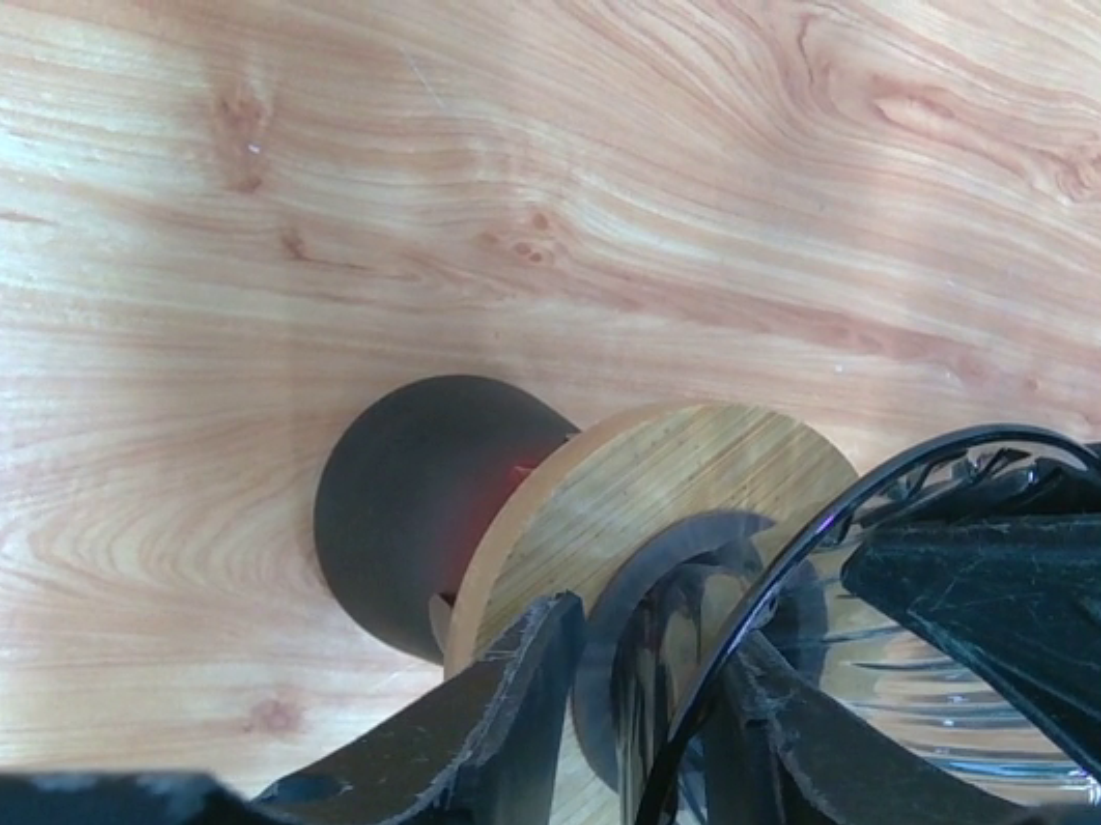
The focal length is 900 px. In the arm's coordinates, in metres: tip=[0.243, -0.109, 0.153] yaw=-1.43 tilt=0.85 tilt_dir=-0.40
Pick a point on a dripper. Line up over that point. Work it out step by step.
Dripper: at (672, 488)
Spot straight below the gripper: (576, 583)
Gap right in the picture ≈ 0.018 m
Gap up in the picture ≈ 0.017 m
Picture right, in the arm's axes = (cos(yaw), sin(yaw)) = (cos(-1.43), sin(-1.43)) = (0.140, -0.990)
Picture up, in the arm's axes = (-sin(yaw), cos(yaw)) = (0.990, 0.140)
Move = gap right × picture right + gap up × picture up = 0.018 × (0.140, -0.990) + 0.017 × (0.990, 0.140) = (0.019, -0.015) m
Target = tip + move = (0.243, -0.109) + (0.019, -0.015) = (0.262, -0.124) m
Distance to move = √(0.019² + (-0.015)²) = 0.024 m
Lined up before the move (within 0.02 m)? 0.024 ≥ 0.02, so no
